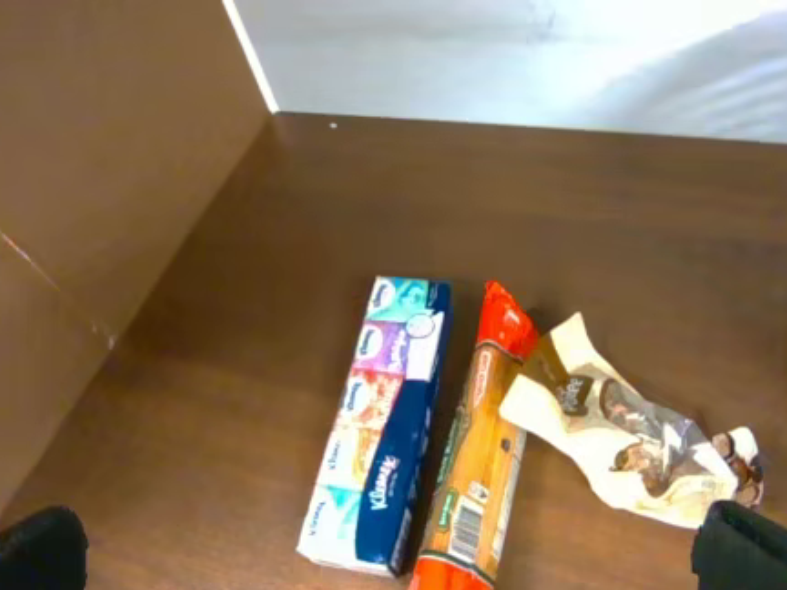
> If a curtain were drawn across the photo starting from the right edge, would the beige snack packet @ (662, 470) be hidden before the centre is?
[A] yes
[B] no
[A]
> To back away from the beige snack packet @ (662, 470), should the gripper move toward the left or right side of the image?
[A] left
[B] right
[A]
